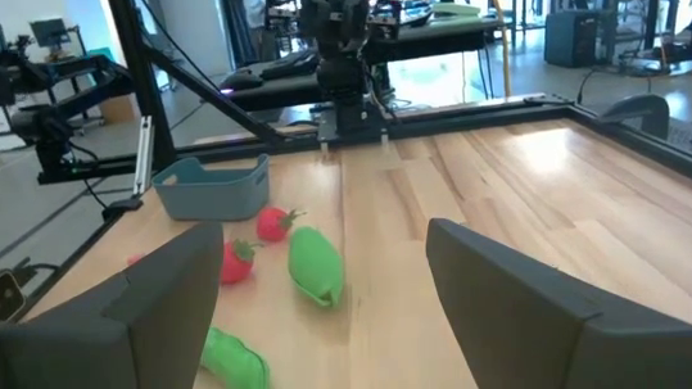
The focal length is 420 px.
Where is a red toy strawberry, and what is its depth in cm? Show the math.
Position in the image: (274, 226)
Edge pixels: (275, 240), (281, 209)
Size in pixels = √((281 - 275)² + (240 - 209)²) = 32 px
Actual size ≈ 3.9 cm
Distance from the camera = focal length · actual size / size in pixels = 420 · 3.9 / 32 = 51.2 cm
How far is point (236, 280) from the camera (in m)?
0.42
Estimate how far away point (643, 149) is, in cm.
52.8
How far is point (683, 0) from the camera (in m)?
3.36
